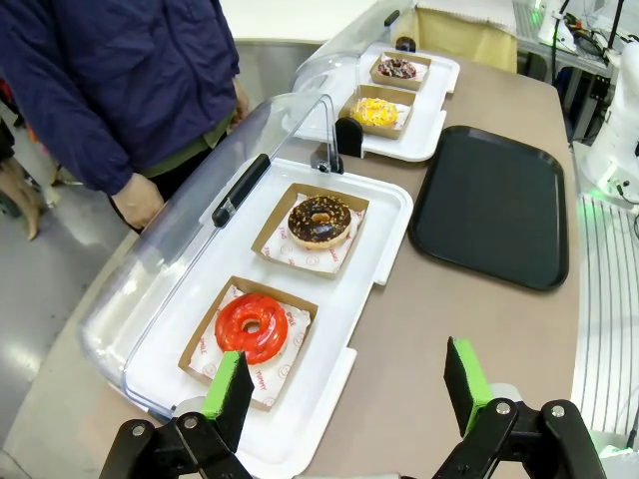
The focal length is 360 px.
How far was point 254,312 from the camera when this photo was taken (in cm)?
44.0

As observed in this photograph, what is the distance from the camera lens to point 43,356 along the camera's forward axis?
1419mm

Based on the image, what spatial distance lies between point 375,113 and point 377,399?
53.1 centimetres

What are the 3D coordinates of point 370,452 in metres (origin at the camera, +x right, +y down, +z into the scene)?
(0.050, 0.221, 0.368)

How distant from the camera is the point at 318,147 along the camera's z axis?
66.8 cm

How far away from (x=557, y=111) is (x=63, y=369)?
83.01 inches

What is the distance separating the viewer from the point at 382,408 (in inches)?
15.65

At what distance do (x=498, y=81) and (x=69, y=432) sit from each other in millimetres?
2016

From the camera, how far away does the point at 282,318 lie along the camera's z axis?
43.4 centimetres

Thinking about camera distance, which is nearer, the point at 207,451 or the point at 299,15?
the point at 207,451

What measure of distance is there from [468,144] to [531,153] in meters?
0.140

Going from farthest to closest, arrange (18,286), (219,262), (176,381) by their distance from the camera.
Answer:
(18,286)
(219,262)
(176,381)

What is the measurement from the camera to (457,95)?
775mm

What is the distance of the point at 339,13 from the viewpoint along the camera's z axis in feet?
3.654

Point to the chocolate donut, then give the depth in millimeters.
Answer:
(319,221), 533 millimeters

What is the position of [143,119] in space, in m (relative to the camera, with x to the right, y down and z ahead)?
(-0.302, -0.229, 0.512)

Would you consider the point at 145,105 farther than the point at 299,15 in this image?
No

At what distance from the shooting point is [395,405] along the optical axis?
1.307ft
